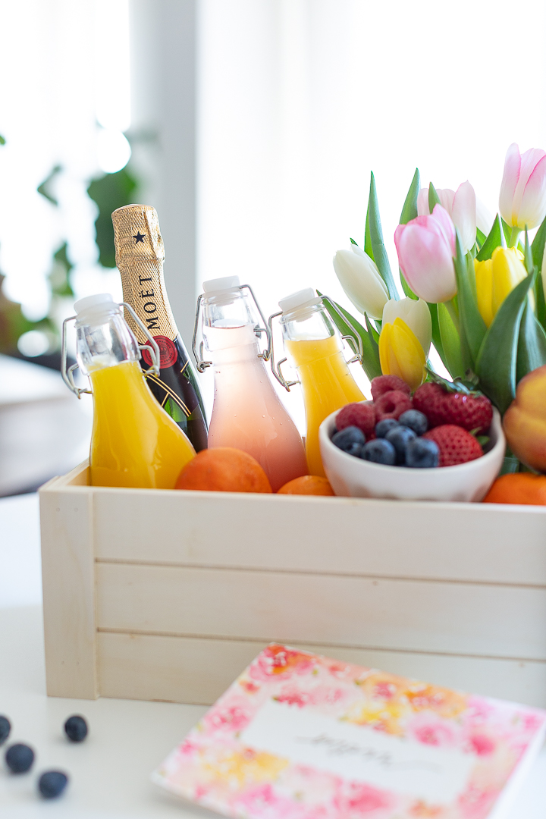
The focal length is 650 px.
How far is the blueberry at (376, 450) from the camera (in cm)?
43.1
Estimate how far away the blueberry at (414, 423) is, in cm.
45.7
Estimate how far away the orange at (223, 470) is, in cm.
49.4
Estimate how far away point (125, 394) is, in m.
0.550
